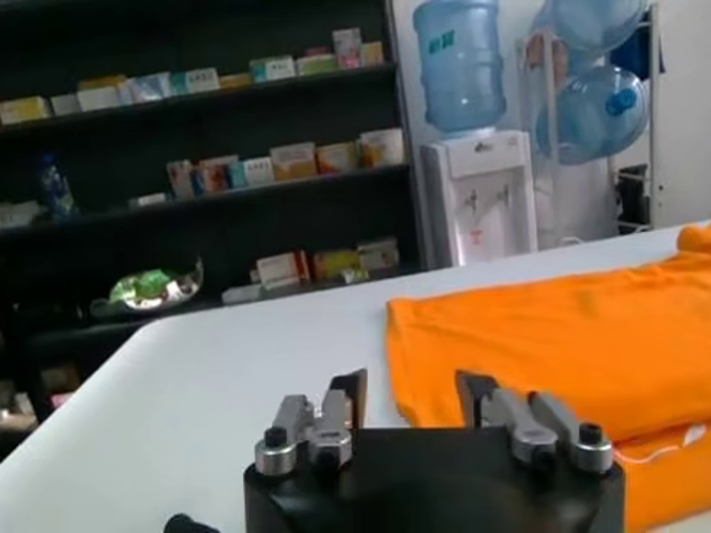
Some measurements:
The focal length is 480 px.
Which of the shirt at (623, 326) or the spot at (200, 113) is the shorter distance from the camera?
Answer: shirt at (623, 326)
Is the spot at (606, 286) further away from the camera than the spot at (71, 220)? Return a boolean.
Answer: False
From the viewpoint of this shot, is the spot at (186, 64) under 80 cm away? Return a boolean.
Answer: False
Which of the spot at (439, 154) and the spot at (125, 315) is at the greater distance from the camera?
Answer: spot at (125, 315)
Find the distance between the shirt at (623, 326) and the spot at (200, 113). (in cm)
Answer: 171
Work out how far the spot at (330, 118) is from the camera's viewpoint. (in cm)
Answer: 178
